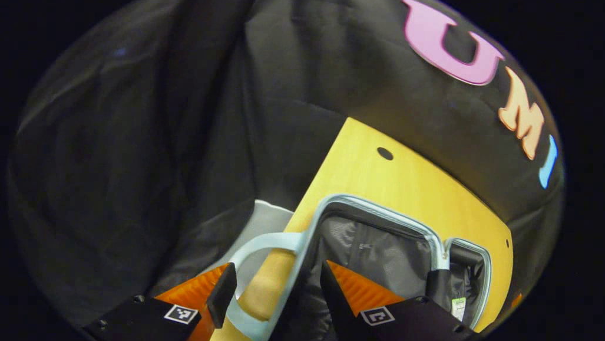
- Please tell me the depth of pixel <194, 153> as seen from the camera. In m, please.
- About 0.453 m.
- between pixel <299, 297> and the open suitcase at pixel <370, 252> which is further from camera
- The open suitcase at pixel <370, 252>.
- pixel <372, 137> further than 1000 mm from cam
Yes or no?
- No.
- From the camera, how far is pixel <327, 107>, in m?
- About 0.592 m.
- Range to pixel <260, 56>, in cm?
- About 49.9 cm.
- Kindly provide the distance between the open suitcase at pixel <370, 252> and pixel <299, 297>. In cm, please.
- About 11.2 cm.
